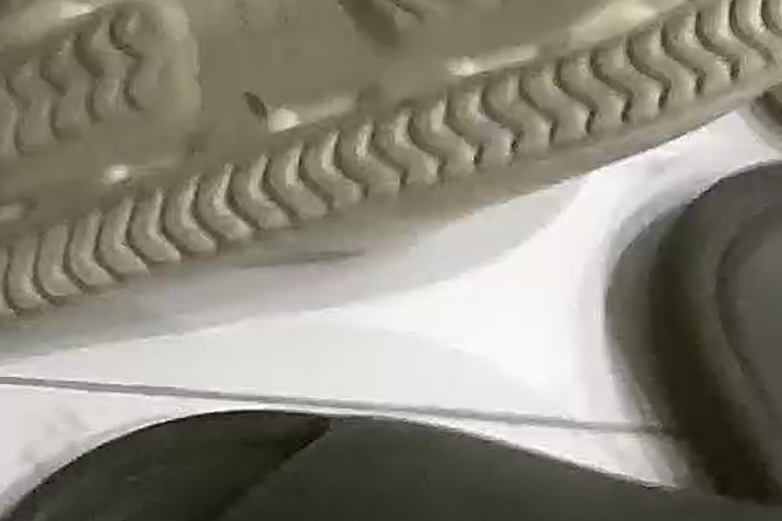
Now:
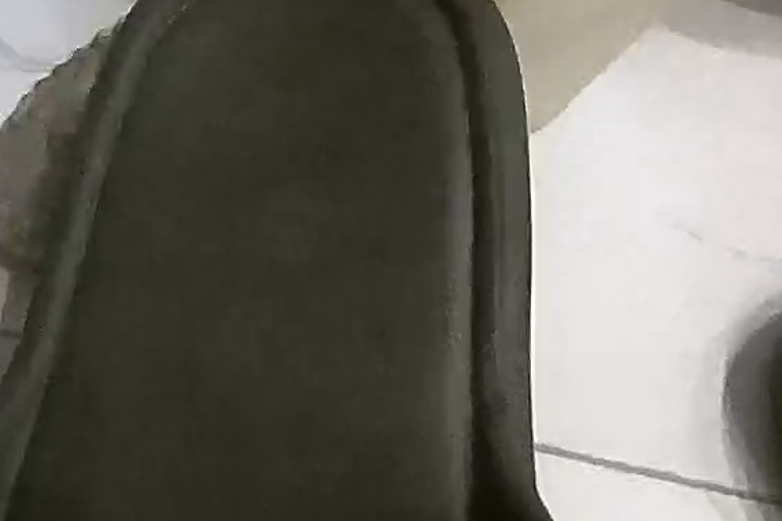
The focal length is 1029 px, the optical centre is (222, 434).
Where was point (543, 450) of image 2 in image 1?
[433, 409]
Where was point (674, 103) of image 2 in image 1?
out of view
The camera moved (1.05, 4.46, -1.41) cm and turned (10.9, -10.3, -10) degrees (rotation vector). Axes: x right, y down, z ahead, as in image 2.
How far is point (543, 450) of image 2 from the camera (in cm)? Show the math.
Match in image 1: (433, 409)
Lens distortion: too large to triangulate
Estimated depth: about 22.5 cm
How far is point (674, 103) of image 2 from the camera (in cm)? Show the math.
Match in image 1: out of view, so can't triangulate
Estimated depth: about 27.7 cm
